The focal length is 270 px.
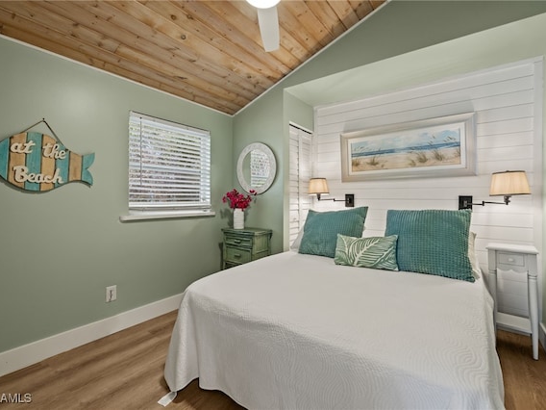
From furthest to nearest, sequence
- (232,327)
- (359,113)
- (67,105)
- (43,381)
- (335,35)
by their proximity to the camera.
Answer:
(359,113) > (335,35) > (67,105) > (43,381) > (232,327)

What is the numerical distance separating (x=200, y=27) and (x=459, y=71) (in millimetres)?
2390

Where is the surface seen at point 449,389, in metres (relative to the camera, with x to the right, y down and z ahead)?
(0.52, 0.54, 0.81)

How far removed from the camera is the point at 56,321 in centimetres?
209

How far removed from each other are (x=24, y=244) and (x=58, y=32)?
4.91 ft

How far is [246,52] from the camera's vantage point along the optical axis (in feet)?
8.39

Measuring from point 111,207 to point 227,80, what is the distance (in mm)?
1680

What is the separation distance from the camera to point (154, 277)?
2.73 meters

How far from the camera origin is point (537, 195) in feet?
7.59

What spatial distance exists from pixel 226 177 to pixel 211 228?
0.66 m

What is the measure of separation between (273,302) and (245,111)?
264 cm

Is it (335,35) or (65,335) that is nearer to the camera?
(65,335)

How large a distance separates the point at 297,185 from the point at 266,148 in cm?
58

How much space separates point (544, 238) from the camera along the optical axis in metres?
2.24

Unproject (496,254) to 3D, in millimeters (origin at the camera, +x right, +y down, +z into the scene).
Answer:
(1744, 386, 2136)

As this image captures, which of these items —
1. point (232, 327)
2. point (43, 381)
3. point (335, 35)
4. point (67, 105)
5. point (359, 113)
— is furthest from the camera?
point (359, 113)

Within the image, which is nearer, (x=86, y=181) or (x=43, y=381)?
(x=43, y=381)

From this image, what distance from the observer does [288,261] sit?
2227mm

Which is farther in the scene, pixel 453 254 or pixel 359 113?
pixel 359 113

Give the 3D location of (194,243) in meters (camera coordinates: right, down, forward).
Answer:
(-0.88, 0.44, 3.09)

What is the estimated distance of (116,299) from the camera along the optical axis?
244 cm

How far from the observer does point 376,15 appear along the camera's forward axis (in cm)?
252

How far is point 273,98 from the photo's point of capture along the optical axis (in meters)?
3.15
